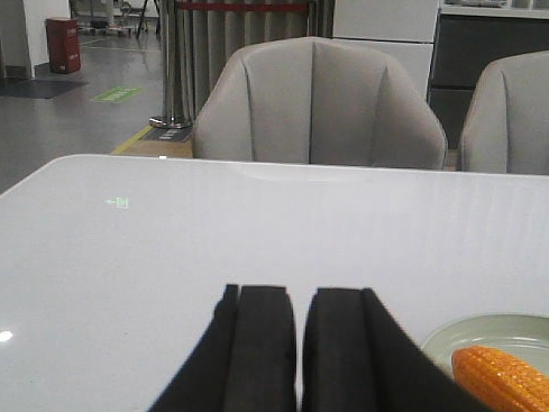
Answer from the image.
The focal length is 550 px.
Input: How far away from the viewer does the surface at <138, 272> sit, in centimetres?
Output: 54.1 cm.
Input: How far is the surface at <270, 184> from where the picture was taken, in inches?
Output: 30.8 in.
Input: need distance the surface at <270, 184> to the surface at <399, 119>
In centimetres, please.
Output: 40.2 cm.
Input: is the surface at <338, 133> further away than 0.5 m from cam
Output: Yes.
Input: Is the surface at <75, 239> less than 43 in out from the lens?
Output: Yes.
